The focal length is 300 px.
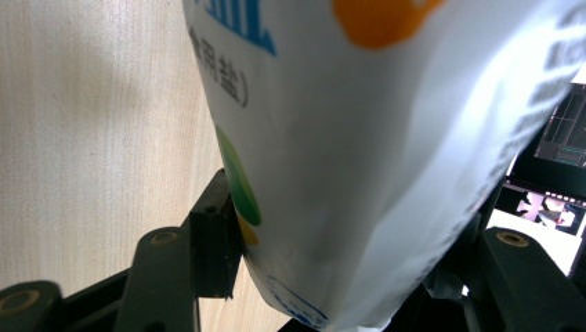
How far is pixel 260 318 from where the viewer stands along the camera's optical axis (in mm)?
342

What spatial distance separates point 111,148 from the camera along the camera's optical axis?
0.15 metres

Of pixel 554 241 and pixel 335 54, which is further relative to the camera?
pixel 554 241

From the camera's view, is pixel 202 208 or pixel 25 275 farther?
pixel 25 275

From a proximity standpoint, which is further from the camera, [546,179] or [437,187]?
[546,179]

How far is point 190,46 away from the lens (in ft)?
0.56

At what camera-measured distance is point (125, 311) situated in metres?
0.05

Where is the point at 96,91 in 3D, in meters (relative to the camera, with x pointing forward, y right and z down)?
(0.139, -0.091, -0.034)

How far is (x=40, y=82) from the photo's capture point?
12.2 centimetres

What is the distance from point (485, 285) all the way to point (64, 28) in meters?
0.17

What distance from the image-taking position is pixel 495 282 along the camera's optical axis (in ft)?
0.20

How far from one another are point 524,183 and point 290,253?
1.02 meters

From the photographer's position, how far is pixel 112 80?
14.3 cm

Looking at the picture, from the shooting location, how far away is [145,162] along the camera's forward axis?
0.558ft

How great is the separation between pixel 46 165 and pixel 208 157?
0.295 ft

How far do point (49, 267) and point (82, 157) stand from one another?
5.7 centimetres

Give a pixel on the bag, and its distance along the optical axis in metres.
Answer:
(360,139), 0.044 metres

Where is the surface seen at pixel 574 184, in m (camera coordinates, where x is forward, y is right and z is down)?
(0.783, 0.740, 0.050)
